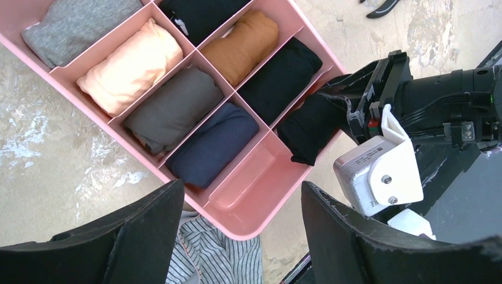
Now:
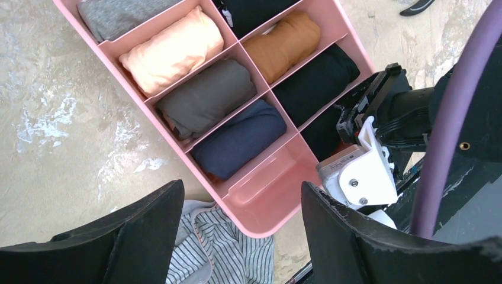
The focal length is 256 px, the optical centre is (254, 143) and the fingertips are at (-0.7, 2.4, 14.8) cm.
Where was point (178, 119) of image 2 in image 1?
[147, 135]
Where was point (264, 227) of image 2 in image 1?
[250, 228]
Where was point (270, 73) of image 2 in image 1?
[233, 75]
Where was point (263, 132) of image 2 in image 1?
[236, 135]
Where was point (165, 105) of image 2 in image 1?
[132, 122]
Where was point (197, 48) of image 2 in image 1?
[155, 61]
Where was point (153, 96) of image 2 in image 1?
[117, 115]
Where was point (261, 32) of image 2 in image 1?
[220, 35]
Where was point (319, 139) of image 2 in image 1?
[294, 134]
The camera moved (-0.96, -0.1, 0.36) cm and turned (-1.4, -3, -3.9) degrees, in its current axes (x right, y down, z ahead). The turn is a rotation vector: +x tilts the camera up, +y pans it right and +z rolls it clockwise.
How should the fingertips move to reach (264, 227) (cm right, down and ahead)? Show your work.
Match in image 1: (250, 228)
Lens distortion: small
With the camera's turn undone = (250, 228) rotated by (1.4, 3, 3.9) degrees = (258, 221)
Disparity in x = 258 - 264 = -6 px, too small to triangulate
Depth ≈ 27.6 cm
Right of the camera = (x - centre x) · depth / focal length = (264 - 254) · 27.6 / 256 = 1.1 cm
Down from the camera = (y - centre y) · depth / focal length = (227 - 143) · 27.6 / 256 = 9.1 cm
Offset = (right, down, depth) - fingertips = (1.1, 9.1, 27.6) - (-0.7, 2.4, 14.8) = (1.8, 6.7, 12.8) cm
Between the fingers? no
